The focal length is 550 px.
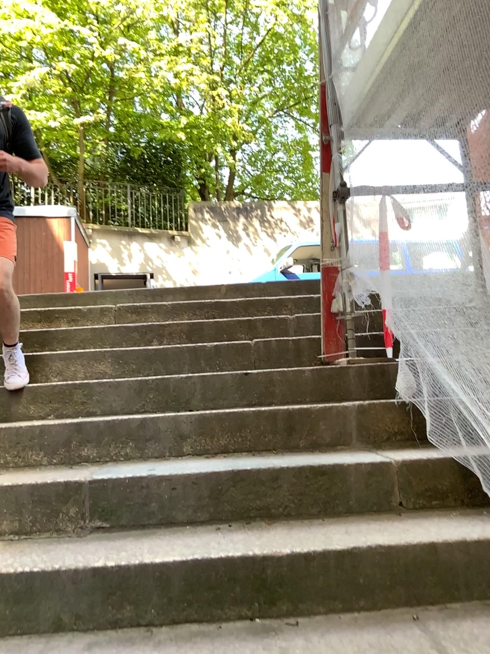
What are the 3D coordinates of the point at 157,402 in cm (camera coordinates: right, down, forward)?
(-39, 33, 244)

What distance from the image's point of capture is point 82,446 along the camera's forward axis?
2145 millimetres

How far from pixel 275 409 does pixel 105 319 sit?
1527mm

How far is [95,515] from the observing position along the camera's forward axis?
177cm

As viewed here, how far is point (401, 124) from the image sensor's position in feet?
6.77

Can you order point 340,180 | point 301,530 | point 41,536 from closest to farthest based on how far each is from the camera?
point 301,530
point 41,536
point 340,180

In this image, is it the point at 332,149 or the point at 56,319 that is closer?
the point at 332,149

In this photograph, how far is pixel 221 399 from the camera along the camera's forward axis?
2.48 meters

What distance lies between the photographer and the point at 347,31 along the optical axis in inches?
106

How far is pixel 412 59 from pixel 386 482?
147 cm

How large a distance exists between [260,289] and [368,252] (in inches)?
58.2

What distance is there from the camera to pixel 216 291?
3898 millimetres

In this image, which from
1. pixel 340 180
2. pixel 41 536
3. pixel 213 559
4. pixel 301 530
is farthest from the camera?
pixel 340 180

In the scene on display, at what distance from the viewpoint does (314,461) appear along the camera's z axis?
1902 mm

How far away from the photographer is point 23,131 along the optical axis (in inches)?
103

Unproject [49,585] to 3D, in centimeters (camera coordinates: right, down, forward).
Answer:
(-51, 67, 144)

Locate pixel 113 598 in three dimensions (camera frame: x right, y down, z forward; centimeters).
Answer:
(-34, 71, 144)

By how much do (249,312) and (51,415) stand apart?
4.79 feet

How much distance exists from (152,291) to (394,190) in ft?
7.05

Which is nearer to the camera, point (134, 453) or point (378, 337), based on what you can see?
point (134, 453)

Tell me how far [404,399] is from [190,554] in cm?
108

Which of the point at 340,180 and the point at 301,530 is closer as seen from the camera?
the point at 301,530

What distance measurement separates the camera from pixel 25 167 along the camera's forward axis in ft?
8.46
